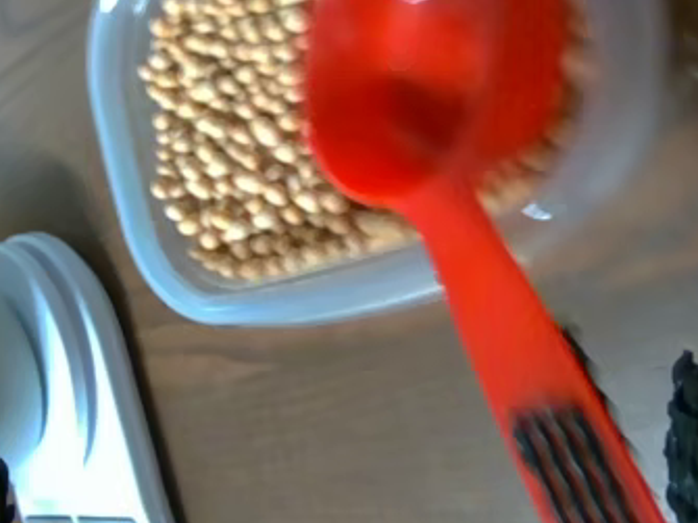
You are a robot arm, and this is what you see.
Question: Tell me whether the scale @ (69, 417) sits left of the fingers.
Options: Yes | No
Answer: Yes

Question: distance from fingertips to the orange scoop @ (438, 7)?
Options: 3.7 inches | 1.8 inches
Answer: 3.7 inches

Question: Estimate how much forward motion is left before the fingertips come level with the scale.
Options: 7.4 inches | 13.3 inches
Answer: 7.4 inches

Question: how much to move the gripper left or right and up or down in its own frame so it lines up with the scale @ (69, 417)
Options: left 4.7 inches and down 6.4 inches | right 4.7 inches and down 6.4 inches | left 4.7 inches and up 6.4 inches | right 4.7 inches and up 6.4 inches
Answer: left 4.7 inches and down 6.4 inches

